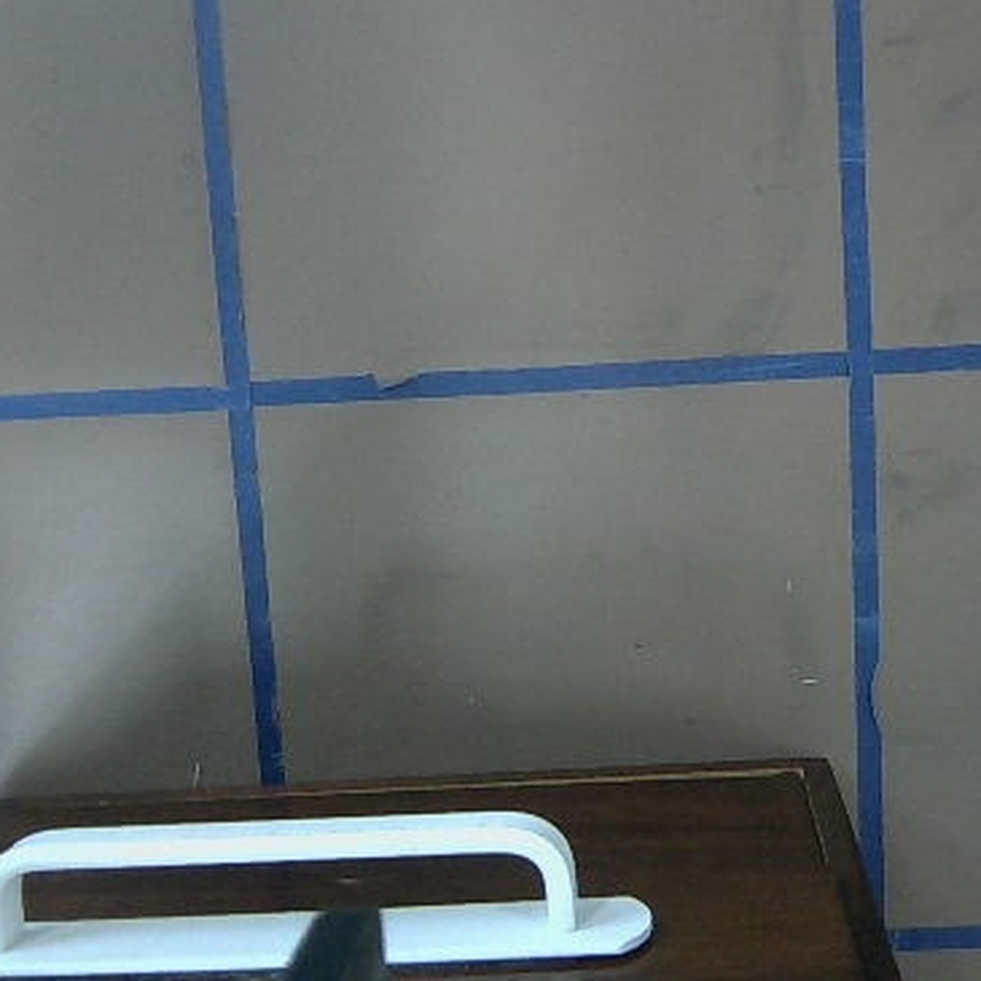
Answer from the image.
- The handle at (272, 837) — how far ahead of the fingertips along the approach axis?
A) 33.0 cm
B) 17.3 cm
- B)
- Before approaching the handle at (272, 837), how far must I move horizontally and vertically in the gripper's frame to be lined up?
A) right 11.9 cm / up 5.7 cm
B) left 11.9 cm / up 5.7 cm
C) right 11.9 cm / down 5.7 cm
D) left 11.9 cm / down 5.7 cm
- D)
